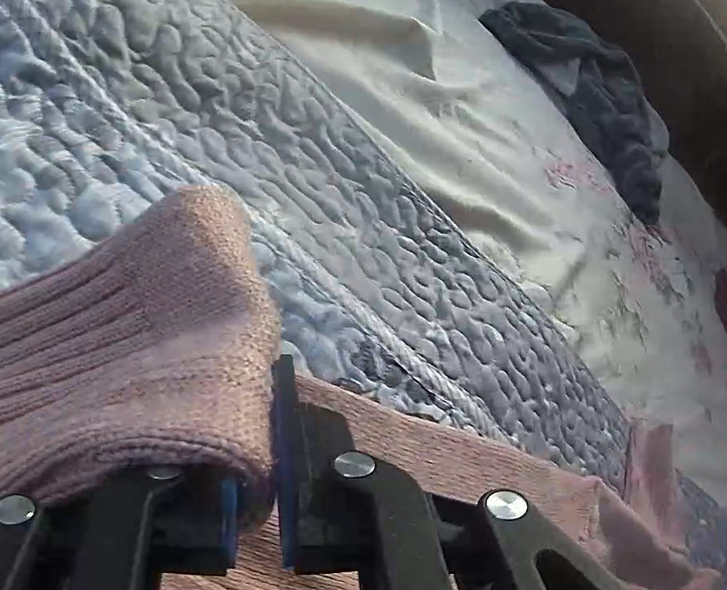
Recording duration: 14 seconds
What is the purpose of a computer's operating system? An operating system manages a computer's hardware and provides services for the programs that run on it.
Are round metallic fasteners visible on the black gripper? Yes, round metallic fasteners are visible on the black gripper.
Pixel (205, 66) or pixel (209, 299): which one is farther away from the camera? The farther one is pixel (205, 66).
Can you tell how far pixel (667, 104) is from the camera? Approximately 1.342 metres.
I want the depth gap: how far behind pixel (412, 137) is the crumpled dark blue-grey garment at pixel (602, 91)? by 0.523 metres
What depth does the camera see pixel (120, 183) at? 0.201 metres.
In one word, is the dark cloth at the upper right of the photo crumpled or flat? Crumpled
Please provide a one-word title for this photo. Fabrics
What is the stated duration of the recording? 14 seconds
